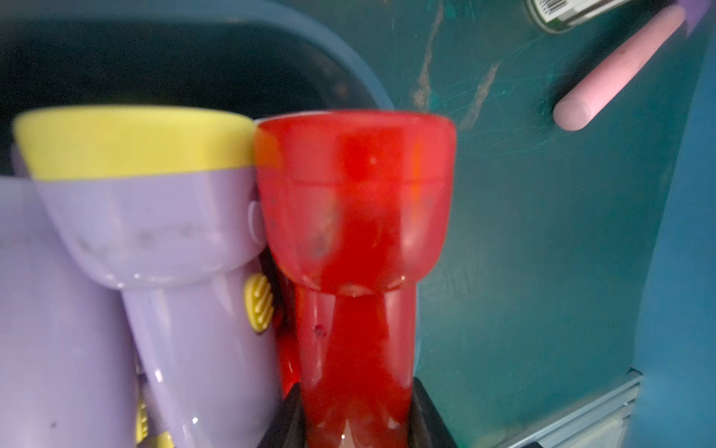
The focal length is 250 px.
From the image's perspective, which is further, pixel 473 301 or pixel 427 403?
pixel 473 301

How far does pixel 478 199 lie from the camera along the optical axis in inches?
7.58

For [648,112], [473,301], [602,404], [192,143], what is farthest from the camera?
[602,404]

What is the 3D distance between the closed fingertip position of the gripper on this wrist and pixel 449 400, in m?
0.193

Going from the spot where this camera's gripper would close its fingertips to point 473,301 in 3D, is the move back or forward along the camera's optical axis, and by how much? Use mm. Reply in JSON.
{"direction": "forward", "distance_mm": 122}

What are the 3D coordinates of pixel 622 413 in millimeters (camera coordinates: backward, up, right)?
(-382, -253, 414)

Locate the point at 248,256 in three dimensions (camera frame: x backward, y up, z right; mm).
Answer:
(-68, -5, -28)

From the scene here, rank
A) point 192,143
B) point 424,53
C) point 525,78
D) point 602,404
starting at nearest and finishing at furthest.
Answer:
point 192,143, point 424,53, point 525,78, point 602,404

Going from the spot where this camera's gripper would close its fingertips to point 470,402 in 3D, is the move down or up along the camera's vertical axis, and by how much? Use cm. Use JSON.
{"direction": "down", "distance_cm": 10.5}

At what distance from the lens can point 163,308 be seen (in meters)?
0.063

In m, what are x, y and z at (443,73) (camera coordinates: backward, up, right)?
(-0.159, 0.097, 0.057)

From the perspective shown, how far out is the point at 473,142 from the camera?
0.179m

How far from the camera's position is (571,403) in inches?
12.73

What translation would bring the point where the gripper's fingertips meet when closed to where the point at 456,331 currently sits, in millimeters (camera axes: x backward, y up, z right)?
(-123, -27, 90)

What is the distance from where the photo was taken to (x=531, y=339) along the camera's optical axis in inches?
10.23

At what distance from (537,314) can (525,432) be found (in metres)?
0.156

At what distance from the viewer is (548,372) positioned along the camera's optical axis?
0.939 ft

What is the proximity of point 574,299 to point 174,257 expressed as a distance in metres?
0.356

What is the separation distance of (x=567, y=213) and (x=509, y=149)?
0.100m

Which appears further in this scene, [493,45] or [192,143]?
[493,45]

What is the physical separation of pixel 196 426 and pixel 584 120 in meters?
0.275

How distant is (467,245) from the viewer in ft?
0.657

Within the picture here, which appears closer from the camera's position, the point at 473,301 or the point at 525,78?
the point at 525,78

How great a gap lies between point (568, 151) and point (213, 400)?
0.947 ft

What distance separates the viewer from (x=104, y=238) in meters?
0.055

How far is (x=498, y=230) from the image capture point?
207 millimetres

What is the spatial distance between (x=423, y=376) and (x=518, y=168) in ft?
0.592
